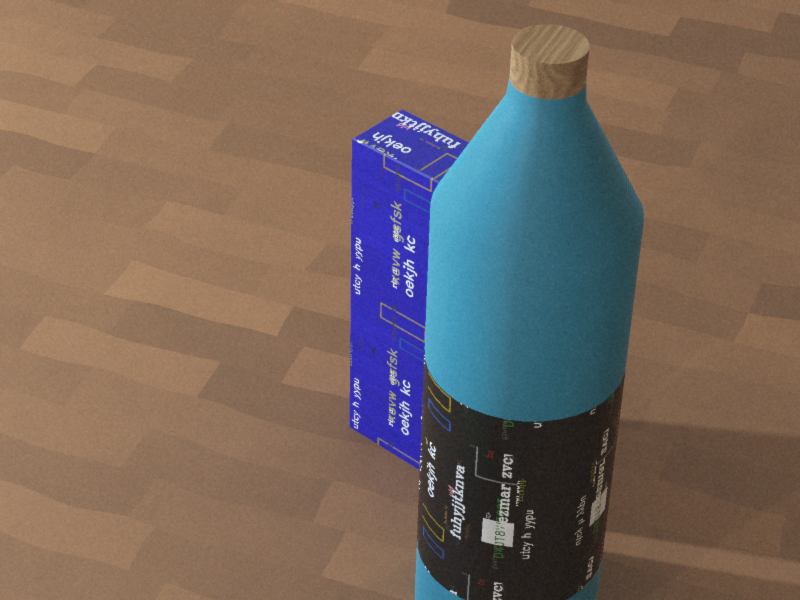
Compare the bottle at (x=526, y=340) with point (x=419, y=268): which one is closer to the camera?
Answer:
the bottle at (x=526, y=340)
How far into the scene is point (x=376, y=421), counting from the camera?
Answer:
roughly 1009 mm
From the camera, how far is point (x=360, y=562)?
Answer:
roughly 951 mm
Work out how far point (x=609, y=444) is from the camera's viewpoint.
Answer:
roughly 840 mm
